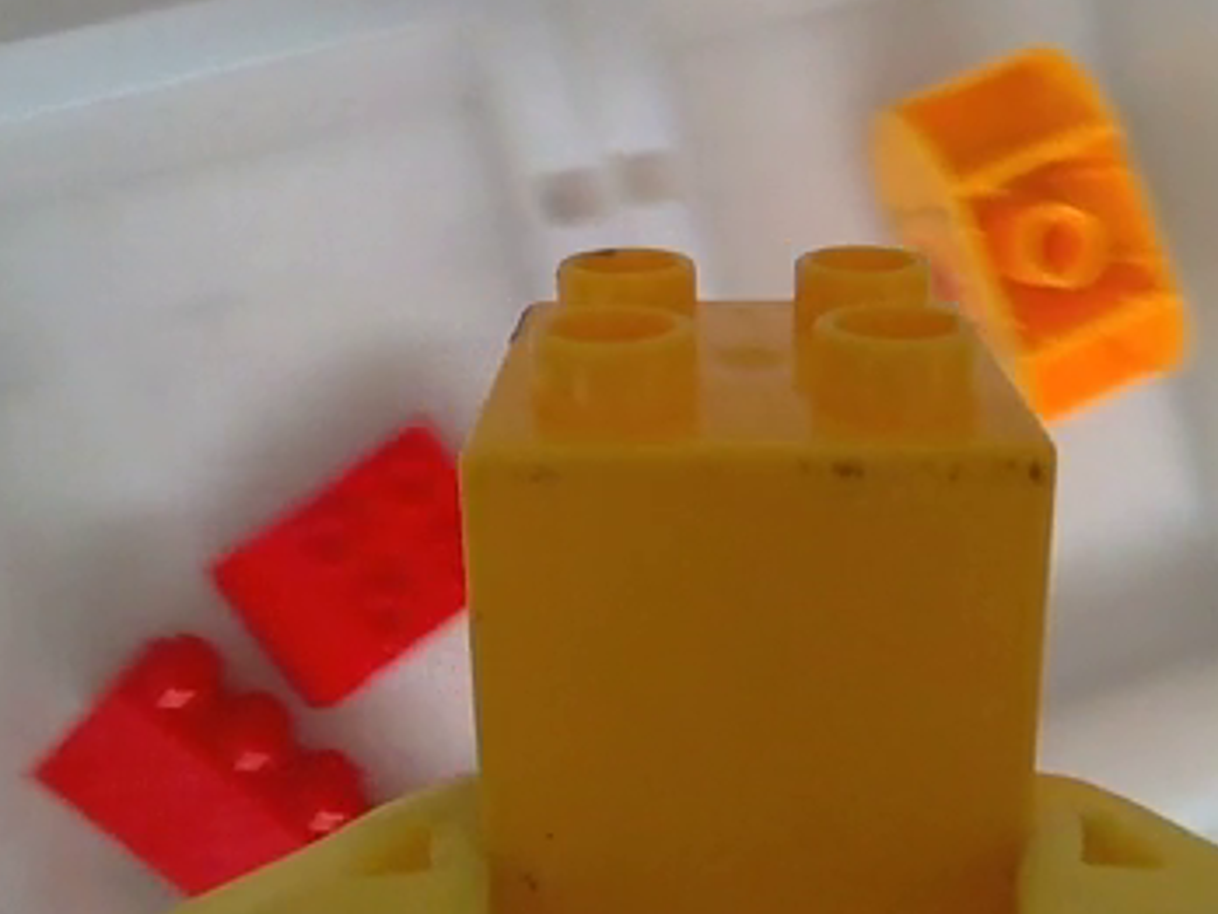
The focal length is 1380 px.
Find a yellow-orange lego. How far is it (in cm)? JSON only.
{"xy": [1009, 183], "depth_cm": 22.8}
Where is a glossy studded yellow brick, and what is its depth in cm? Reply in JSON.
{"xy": [754, 523], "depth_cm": 7.7}
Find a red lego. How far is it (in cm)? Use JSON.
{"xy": [187, 768], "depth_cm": 21.6}
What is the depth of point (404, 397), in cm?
25.0
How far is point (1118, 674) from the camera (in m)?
0.28
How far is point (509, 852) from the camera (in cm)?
8.1
